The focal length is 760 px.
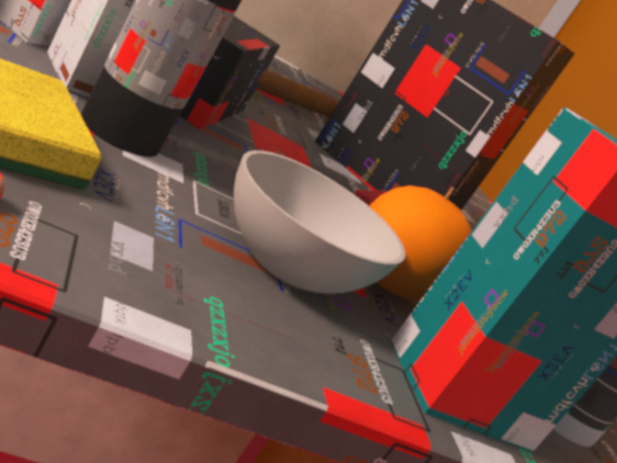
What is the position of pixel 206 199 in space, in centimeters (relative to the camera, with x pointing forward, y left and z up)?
(52.0, 6.9, 2.2)

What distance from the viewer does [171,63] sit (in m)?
0.489

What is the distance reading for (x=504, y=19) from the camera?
2.307 feet

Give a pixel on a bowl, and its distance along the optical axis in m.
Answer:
[321,214], 0.538 m

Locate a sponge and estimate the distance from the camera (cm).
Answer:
(23, 121), 40.5 cm

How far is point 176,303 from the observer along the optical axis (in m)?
0.383

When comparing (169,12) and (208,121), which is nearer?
(169,12)

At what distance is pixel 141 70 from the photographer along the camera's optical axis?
48.9 centimetres

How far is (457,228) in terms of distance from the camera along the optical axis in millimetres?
526

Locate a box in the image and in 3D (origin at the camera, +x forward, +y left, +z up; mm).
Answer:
[441,91], at (736, -129, 135)

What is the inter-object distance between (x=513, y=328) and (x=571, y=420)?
136 mm

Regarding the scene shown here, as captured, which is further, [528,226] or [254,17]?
[254,17]

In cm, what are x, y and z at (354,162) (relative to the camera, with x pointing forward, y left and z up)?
(79.0, -4.7, 7.1)

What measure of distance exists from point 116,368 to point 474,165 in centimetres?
47.1

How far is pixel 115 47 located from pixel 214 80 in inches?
5.33

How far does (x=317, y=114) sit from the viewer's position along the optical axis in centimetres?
94.6

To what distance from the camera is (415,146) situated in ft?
2.463

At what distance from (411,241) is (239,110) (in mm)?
295

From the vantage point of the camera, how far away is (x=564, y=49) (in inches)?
27.48

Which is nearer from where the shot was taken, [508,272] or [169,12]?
[508,272]
